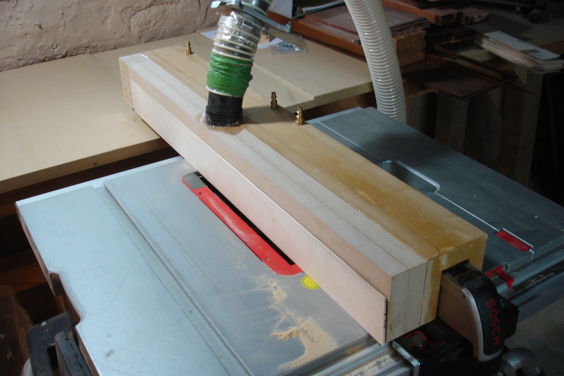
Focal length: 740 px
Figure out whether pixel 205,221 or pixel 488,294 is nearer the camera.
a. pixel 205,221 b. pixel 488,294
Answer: b
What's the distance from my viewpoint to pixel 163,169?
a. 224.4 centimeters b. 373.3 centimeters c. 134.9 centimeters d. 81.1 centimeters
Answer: c
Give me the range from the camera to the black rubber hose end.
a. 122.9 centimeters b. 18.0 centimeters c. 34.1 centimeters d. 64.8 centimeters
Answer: a
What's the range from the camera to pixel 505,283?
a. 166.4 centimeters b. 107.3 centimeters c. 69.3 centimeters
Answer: b
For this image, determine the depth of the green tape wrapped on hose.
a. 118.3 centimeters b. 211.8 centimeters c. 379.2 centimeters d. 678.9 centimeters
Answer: a
